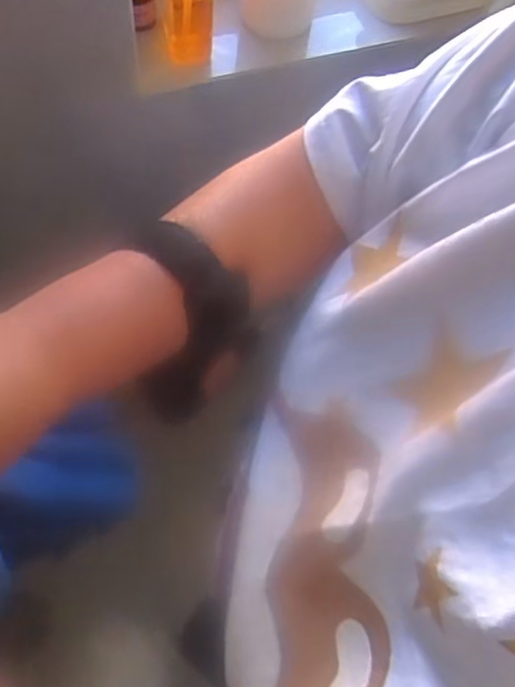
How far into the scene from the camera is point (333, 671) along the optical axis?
0.244 metres

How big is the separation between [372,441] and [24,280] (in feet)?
1.654

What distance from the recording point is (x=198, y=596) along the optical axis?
1.029 meters

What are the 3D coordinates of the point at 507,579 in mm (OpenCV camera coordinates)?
(65, 61, 196)

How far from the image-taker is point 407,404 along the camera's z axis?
0.839ft

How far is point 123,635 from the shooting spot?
38.09 inches

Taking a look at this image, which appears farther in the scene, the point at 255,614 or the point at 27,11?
the point at 27,11

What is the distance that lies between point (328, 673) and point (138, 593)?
0.800m

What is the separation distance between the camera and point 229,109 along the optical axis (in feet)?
2.159

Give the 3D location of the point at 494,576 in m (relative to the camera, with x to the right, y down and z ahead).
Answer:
(0.063, 0.061, 0.199)

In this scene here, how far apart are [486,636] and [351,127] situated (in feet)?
0.771

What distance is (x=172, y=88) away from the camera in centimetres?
61.6

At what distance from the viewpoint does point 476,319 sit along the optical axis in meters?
0.235

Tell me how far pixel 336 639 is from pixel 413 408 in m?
0.081

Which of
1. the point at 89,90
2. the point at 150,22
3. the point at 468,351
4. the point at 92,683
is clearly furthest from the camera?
the point at 92,683

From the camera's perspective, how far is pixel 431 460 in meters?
0.224

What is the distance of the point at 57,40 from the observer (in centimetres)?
53.5

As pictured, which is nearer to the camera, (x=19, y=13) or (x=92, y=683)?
(x=19, y=13)

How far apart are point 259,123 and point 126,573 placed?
25.02 inches

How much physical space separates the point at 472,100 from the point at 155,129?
42.4cm

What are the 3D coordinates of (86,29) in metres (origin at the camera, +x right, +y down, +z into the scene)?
(-0.141, -0.259, 0.541)

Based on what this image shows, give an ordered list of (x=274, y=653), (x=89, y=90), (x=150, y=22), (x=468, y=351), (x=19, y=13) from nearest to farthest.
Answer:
(x=468, y=351) → (x=274, y=653) → (x=19, y=13) → (x=89, y=90) → (x=150, y=22)

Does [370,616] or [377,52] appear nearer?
[370,616]
